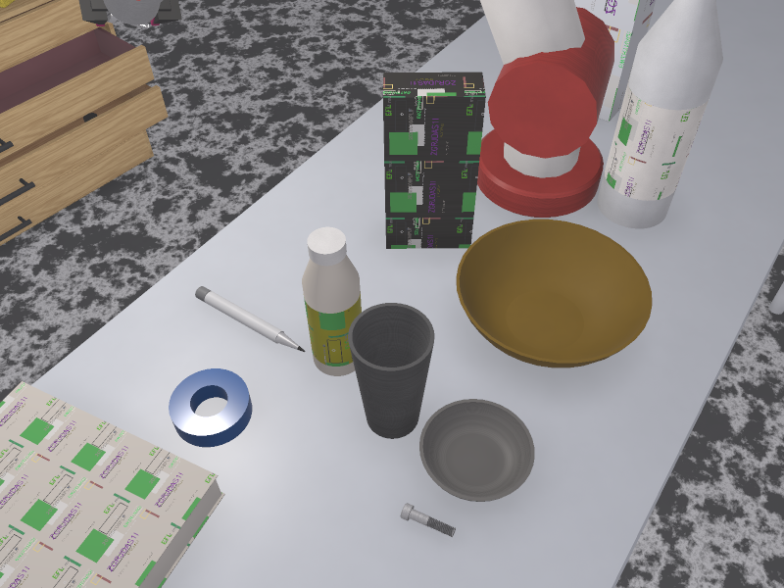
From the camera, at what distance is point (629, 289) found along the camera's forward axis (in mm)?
681

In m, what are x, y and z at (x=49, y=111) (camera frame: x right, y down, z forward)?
(-0.668, -0.357, 1.427)

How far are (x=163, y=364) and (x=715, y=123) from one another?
713 mm

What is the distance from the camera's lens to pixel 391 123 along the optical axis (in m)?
0.651

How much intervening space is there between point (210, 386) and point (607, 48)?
0.507 meters

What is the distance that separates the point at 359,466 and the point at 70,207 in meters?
1.391

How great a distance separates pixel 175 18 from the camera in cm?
86.0

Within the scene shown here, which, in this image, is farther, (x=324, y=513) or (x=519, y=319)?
(x=519, y=319)

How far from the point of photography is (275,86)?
2060mm

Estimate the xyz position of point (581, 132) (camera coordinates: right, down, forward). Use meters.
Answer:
(0.185, -0.157, 0.713)

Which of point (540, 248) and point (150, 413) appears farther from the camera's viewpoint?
point (540, 248)

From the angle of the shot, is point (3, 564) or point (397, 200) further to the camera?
point (397, 200)

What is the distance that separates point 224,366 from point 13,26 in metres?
1.113

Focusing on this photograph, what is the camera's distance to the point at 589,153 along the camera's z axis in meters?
0.817

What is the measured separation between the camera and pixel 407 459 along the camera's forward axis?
1.990 ft

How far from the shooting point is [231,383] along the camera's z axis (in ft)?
2.084

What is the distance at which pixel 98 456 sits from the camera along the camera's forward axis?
22.64 inches

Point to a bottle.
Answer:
[330,300]
